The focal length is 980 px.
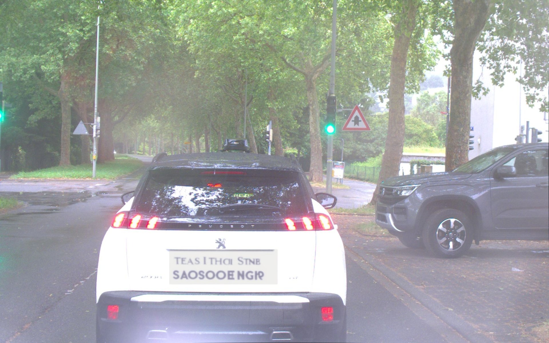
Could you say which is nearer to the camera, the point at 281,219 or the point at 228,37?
the point at 281,219

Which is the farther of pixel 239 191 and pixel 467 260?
pixel 467 260

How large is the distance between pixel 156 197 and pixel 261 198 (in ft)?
2.26

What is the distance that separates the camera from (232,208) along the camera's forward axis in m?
6.37

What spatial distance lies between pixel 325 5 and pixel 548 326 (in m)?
27.6

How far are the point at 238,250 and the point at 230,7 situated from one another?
130 feet

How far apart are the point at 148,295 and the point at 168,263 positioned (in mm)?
243

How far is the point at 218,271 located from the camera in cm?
633

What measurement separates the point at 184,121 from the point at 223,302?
121 cm

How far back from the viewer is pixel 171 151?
6343 millimetres

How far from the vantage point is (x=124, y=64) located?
2697 inches

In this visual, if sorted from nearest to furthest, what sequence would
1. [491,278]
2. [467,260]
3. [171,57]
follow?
[491,278] < [467,260] < [171,57]

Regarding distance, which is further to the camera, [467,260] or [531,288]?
[467,260]

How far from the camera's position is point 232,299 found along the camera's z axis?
635 centimetres

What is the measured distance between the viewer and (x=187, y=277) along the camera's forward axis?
6154 millimetres

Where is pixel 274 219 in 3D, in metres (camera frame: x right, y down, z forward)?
(0.01, 0.33, 6.37)

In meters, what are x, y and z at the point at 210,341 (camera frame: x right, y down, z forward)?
(-0.40, 1.10, 6.27)

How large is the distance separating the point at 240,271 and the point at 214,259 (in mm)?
184

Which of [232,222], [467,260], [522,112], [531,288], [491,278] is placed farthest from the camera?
[522,112]

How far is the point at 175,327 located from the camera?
6295 millimetres

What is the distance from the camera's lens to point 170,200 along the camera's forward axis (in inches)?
255

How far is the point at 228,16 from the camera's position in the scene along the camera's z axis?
159 ft

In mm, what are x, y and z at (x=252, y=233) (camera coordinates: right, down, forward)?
(-130, 418, 6322)
